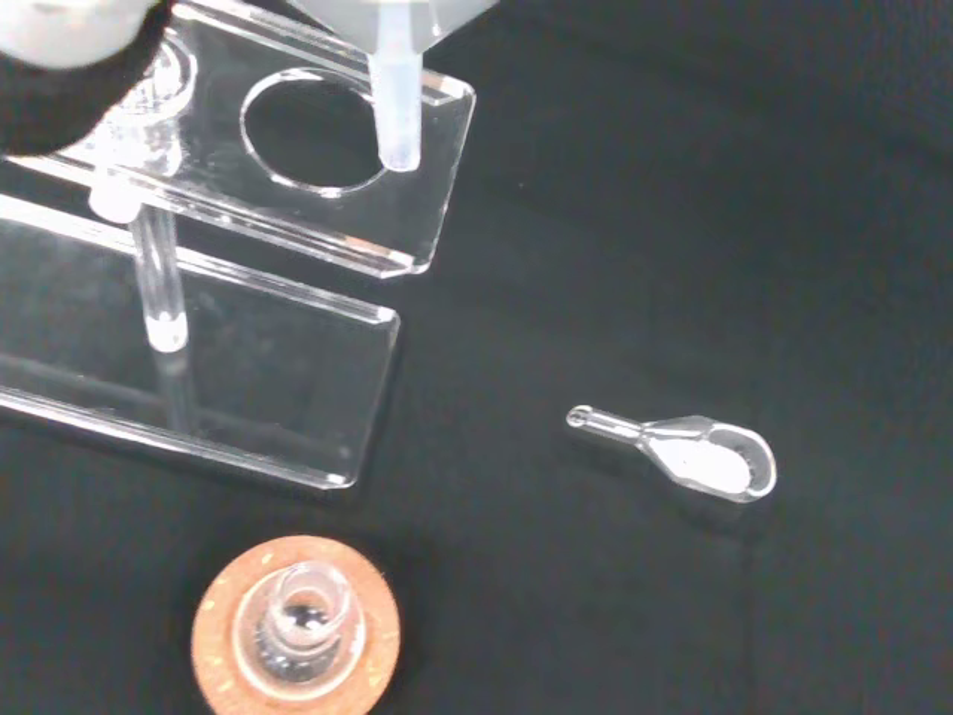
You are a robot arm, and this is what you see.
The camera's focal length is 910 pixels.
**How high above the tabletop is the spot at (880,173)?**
0.0 cm

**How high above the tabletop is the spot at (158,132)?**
17.5 cm

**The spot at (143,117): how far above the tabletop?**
17.6 cm

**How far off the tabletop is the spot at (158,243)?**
8.9 cm

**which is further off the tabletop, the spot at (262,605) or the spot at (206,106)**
the spot at (206,106)

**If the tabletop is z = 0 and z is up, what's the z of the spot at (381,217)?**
17.4 cm

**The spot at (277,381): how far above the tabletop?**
0.0 cm

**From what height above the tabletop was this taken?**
39.9 cm

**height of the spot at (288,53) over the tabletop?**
18.4 cm

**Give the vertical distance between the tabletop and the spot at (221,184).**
17.4 cm

